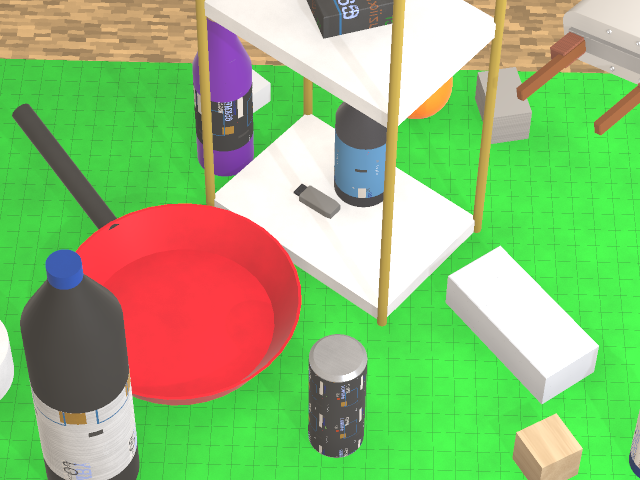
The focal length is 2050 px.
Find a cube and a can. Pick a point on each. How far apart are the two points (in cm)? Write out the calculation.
Cube: pixel (547, 450), depth ~ 189.6 cm
Can: pixel (337, 395), depth ~ 185.5 cm
Gap in the image plane ~ 20.2 cm
Depth gap = 189.6 - 185.5 = 4.1 cm
Distance = sqrt(gap in the image plane**2 + depth gap**2) = sqrt(20.2**2 + 4.1**2) = 20.6 cm
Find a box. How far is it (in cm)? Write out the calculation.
Pixel: (521, 324)
Opposite edges: (466, 265), (576, 382)
Apparent span = sqrt((576 - 466)**2 + (382 - 265)**2) = 161 px
Physical span ~ 15.9 cm
Depth = focal length * physical span / apparent span = 2050 * 15.9 / 161 = 202.5 cm
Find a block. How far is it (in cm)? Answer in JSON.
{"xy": [507, 106], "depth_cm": 216.7}
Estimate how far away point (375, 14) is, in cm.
185.9
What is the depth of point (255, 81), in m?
2.21
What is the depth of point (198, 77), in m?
2.06
